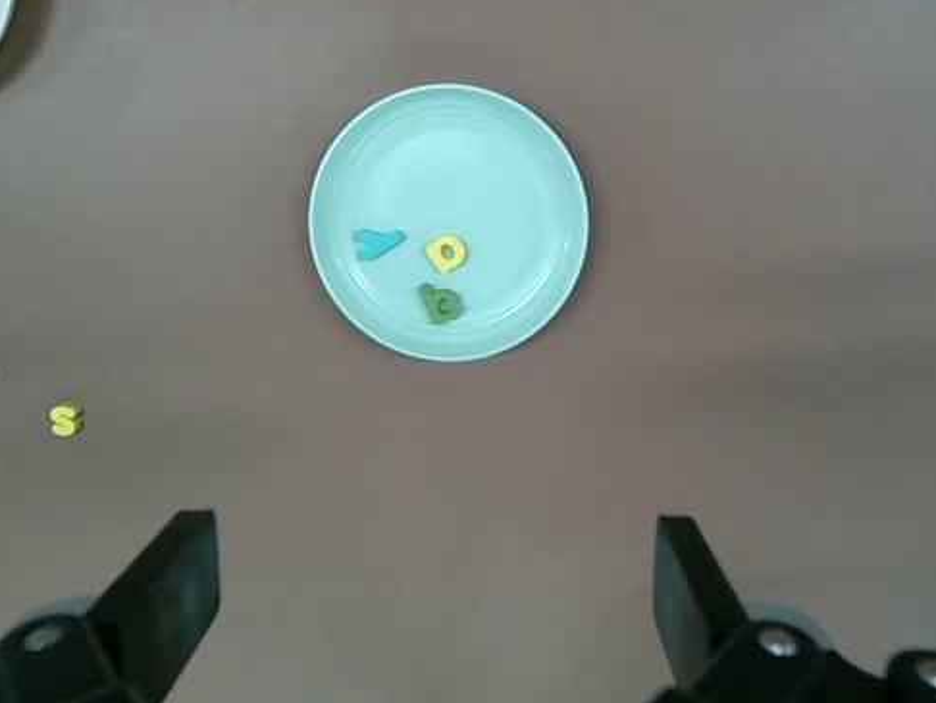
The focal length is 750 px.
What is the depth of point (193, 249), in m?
0.566
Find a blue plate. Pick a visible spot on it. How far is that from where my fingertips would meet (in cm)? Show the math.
Where the fingertips would meet: at (443, 532), depth: about 16.4 cm
Blue plate: at (442, 160), depth: about 54.0 cm
Ahead = object depth - fingertip depth = 54.0 - 16.4 = 37.6 cm
Right of the fingertips: about -2.5 cm
Down from the fingertips: about -13.2 cm
Total distance = sqrt(ahead^2 + right^2 + down^2) = sqrt(37.6^2 + (-2.5)^2 + (-13.2)^2) = 39.9 cm
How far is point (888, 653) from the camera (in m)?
0.599
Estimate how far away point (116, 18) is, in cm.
53.8
